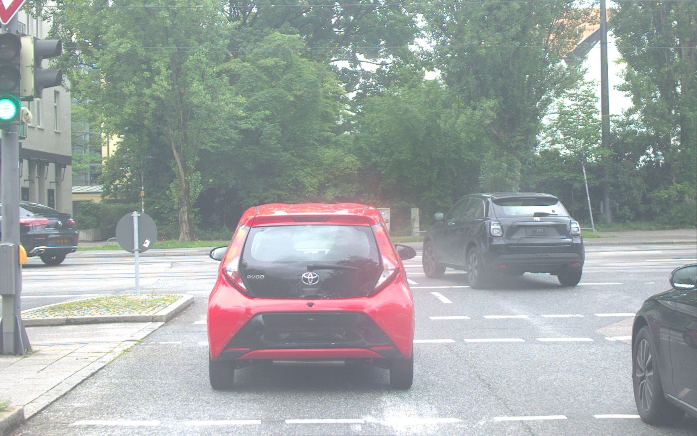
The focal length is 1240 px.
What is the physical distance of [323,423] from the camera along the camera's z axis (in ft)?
28.0

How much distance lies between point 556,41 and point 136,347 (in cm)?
3265

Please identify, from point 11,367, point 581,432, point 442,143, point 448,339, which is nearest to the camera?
point 581,432

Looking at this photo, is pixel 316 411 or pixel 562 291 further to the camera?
pixel 562 291

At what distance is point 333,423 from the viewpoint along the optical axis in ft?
28.0

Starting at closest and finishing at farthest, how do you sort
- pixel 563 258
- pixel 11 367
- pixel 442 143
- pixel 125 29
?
1. pixel 11 367
2. pixel 563 258
3. pixel 125 29
4. pixel 442 143

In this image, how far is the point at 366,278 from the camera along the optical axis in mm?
9191

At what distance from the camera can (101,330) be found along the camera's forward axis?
14.3m

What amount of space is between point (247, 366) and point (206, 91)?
108 ft

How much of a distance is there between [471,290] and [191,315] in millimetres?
5187

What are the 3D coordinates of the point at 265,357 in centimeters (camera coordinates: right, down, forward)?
(-60, 105, 914)

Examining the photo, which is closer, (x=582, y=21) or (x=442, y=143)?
(x=582, y=21)

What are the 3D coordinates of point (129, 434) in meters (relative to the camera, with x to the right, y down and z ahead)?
(-1.40, 1.41, 8.01)

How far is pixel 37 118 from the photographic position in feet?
206

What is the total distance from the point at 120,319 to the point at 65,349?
2.42 m

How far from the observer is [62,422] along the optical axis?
8.42 meters

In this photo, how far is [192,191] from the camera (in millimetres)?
43776

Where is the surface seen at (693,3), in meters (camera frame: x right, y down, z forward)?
(13.41, -8.05, 47.99)

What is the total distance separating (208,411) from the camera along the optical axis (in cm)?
895

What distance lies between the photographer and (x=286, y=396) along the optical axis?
951 cm

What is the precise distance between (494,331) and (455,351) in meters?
2.05

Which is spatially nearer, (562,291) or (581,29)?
(562,291)

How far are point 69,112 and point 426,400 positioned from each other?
205 ft
